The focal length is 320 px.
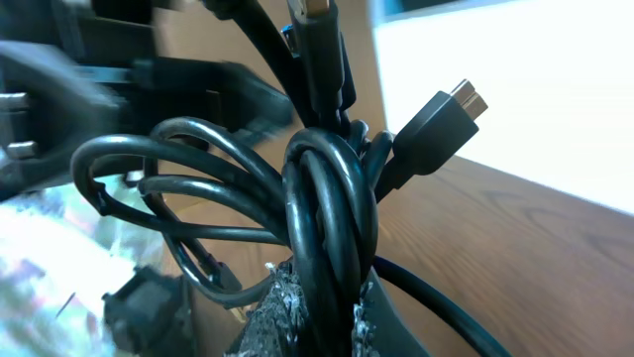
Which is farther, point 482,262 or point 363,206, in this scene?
point 482,262

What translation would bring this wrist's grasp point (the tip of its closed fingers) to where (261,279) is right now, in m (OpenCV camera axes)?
(-0.103, 0.164, 0.529)

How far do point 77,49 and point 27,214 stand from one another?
0.35m

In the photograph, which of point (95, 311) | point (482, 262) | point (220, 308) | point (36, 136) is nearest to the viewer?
point (36, 136)

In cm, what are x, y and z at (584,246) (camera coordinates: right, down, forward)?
(43.9, 11.3, 51.6)

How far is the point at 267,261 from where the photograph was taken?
26.19 inches

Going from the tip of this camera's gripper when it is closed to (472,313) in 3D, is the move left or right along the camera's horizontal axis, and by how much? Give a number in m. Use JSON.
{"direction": "right", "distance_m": 0.226}

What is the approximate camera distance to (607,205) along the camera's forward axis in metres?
0.58

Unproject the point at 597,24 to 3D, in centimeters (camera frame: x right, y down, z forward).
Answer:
(45.1, -24.2, 50.7)

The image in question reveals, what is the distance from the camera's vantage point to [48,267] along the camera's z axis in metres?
0.39

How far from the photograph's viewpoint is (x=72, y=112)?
5.08 inches

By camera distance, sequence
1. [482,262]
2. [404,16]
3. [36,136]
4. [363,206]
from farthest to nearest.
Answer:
[404,16], [482,262], [36,136], [363,206]

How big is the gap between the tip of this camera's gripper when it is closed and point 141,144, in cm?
7.7

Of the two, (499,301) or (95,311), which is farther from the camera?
(499,301)

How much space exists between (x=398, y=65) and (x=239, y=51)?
19.01 inches

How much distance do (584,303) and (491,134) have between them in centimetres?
43.1

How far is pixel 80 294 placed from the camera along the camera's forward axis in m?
0.39

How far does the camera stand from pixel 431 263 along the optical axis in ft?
1.83

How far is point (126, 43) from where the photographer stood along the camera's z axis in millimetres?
185

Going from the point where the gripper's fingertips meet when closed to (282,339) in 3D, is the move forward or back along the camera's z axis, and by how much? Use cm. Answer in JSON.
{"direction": "back", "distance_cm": 3.8}

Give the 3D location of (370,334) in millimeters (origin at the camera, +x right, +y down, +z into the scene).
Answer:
(11, 30, 60)

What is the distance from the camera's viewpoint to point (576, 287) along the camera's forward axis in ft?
1.50

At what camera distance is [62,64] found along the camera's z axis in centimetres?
13.1

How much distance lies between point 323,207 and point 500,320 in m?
0.47

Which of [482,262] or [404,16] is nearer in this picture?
[482,262]

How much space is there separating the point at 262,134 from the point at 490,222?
0.56m

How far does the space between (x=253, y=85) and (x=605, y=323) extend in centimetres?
51.3
